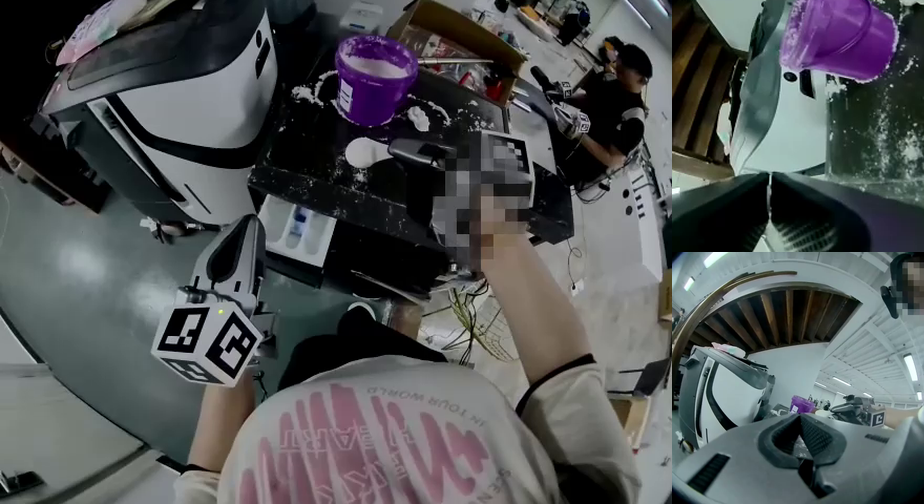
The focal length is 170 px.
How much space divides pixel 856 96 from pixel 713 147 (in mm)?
1661

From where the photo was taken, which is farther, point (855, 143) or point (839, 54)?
point (855, 143)

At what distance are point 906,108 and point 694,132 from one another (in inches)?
64.49

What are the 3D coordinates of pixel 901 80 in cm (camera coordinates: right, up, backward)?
(15.5, 6.0, -23.2)

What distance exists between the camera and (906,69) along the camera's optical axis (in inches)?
8.81

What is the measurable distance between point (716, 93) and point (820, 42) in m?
1.69

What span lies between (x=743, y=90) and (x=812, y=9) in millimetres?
441

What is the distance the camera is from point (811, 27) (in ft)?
0.64

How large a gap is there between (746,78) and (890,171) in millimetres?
517

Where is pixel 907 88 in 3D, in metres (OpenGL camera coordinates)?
(0.156, 0.046, -0.222)

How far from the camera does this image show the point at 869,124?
0.29 metres

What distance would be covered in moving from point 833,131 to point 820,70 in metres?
0.17

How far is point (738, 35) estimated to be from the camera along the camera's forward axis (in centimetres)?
151.3

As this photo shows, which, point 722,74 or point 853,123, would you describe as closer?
point 853,123

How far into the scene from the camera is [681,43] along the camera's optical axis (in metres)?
1.15

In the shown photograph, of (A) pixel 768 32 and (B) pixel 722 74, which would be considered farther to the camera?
(B) pixel 722 74

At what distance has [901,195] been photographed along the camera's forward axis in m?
0.21

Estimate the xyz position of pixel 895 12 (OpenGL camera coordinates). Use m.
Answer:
(0.177, 0.184, -0.240)

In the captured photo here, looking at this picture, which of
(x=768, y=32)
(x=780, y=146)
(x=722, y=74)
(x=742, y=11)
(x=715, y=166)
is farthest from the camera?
(x=722, y=74)

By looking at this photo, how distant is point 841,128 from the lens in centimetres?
37.2

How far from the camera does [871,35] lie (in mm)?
221

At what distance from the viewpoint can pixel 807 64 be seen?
241 millimetres

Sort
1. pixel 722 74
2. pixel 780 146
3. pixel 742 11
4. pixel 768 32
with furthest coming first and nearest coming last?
pixel 722 74
pixel 742 11
pixel 768 32
pixel 780 146
